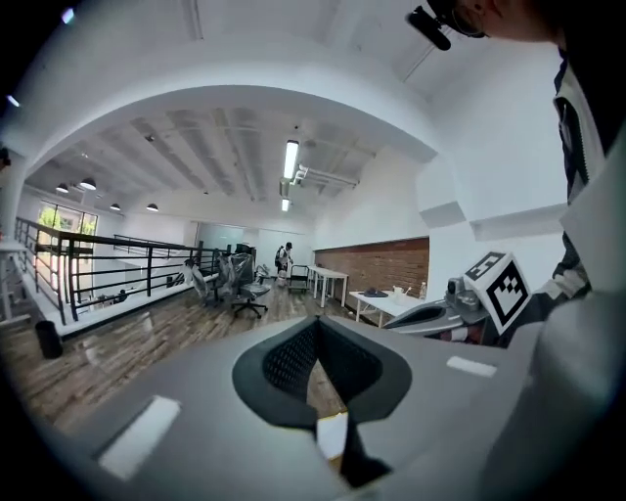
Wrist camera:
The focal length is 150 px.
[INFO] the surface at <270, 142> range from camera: 267.1 cm
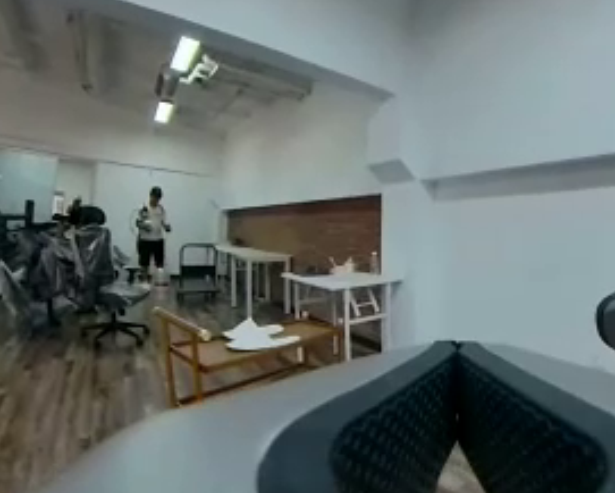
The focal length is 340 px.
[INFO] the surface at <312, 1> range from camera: 193.9 cm
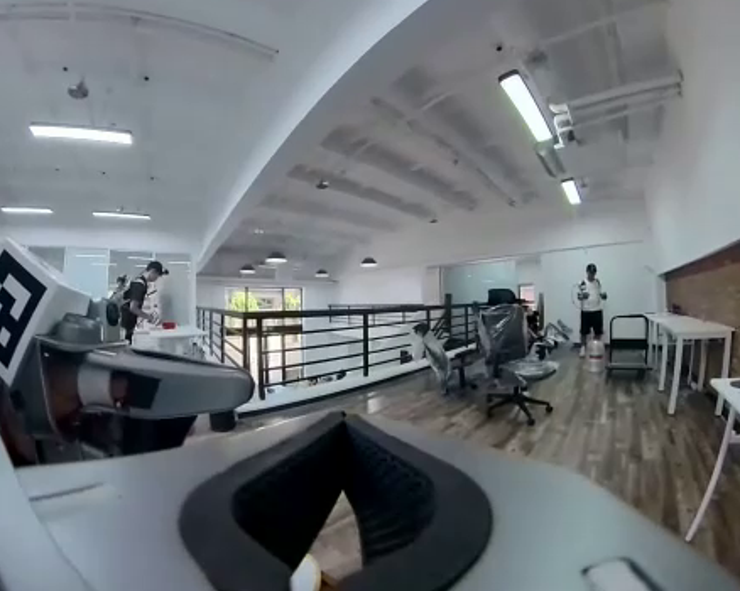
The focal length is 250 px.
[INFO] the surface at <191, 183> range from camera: 420.8 cm
